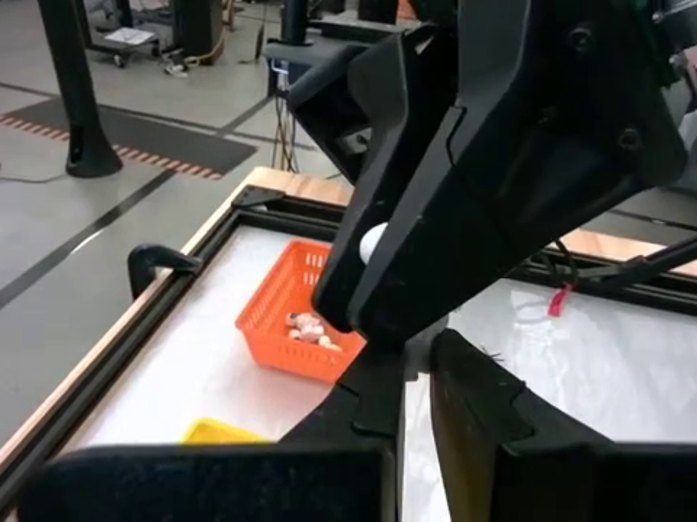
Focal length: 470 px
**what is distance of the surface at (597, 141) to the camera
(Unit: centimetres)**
around 9.9cm

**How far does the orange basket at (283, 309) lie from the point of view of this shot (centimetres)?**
around 51.0cm

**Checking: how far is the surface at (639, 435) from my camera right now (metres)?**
around 0.421m

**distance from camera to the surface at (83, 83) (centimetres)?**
around 223.0cm

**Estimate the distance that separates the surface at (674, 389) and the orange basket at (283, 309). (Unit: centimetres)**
around 42.3cm

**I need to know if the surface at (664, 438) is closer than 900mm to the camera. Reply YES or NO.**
YES

